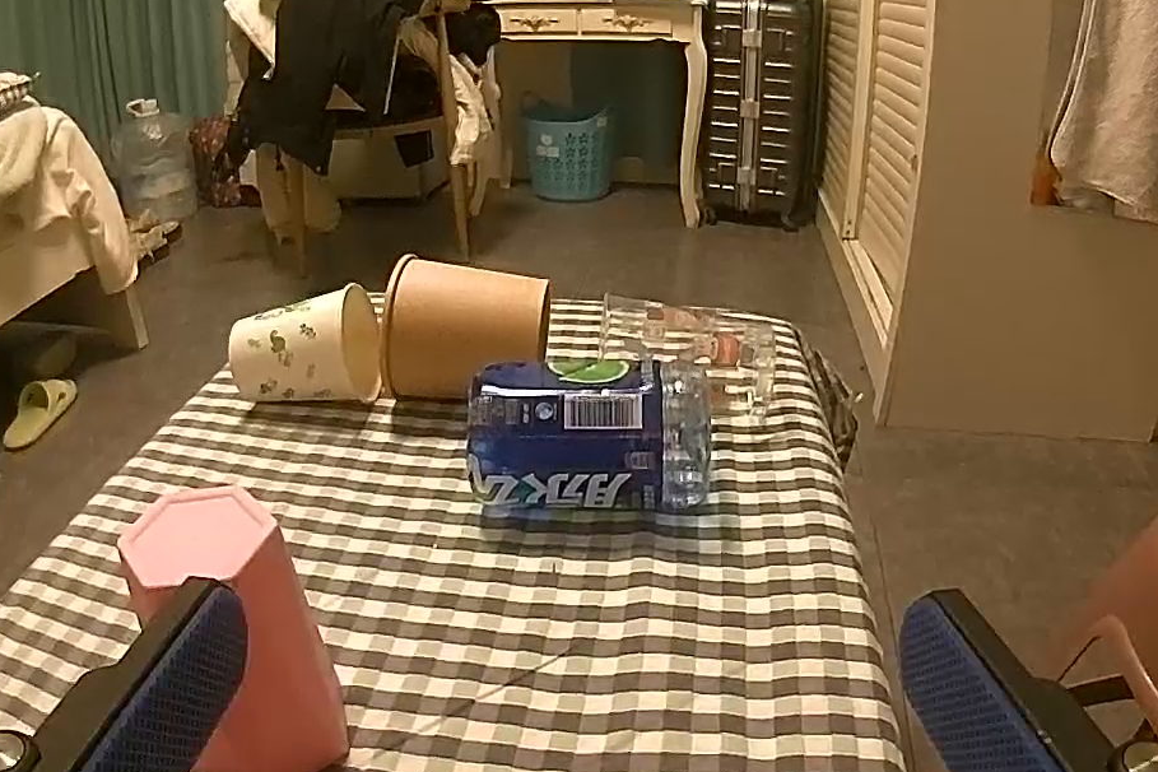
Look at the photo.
> What does the white cup at pixel (319, 348) measure across?
A. 211 millimetres
B. 112 millimetres
C. 31 millimetres
D. 59 millimetres
D
> What is the distance between the camera and the white cup at pixel (319, 348)?
A. 1667 millimetres
B. 435 millimetres
C. 681 millimetres
D. 1065 millimetres
B
